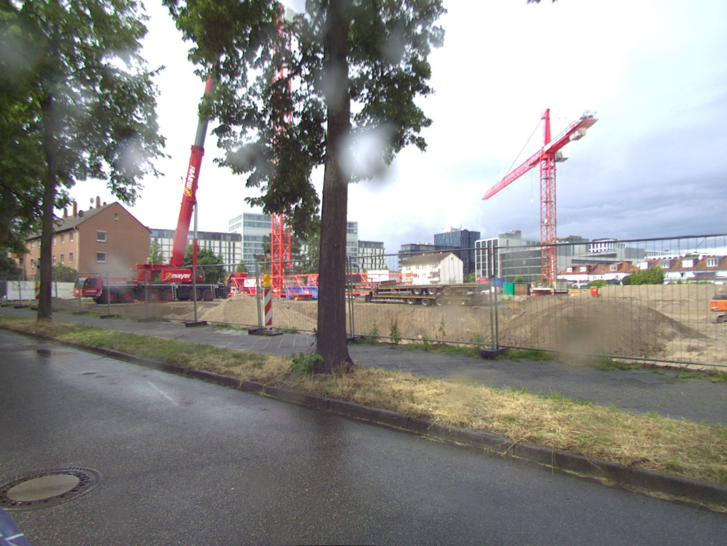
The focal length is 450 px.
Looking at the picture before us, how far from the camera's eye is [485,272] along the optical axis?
850 centimetres

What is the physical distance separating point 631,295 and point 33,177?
8191cm

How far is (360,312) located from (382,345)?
99.9 feet

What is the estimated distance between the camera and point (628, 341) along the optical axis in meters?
26.9

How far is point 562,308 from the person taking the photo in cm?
3016

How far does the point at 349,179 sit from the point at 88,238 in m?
62.2

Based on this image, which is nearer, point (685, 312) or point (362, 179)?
point (362, 179)

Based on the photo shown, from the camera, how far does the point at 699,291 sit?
7001 centimetres

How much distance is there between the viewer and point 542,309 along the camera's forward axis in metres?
31.2

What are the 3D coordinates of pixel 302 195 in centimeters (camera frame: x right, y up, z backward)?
(-125, 153, -923)

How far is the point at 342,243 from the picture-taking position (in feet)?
21.6

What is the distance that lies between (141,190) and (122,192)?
28.5 inches

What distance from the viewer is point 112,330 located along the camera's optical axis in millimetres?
14053

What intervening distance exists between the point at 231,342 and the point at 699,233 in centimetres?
917

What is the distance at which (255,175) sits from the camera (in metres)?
8.15

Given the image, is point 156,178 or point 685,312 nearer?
point 156,178

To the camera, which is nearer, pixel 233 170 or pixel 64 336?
pixel 233 170

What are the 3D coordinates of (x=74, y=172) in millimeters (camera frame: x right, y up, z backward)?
(-11573, 3909, -17466)

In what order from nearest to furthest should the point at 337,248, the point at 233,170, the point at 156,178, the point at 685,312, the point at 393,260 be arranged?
the point at 337,248
the point at 233,170
the point at 393,260
the point at 156,178
the point at 685,312

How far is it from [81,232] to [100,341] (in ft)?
182

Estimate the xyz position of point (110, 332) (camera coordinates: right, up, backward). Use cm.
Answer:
(-745, -171, -1295)

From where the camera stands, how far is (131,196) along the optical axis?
18114 mm

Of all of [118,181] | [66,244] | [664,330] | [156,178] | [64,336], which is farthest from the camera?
[66,244]
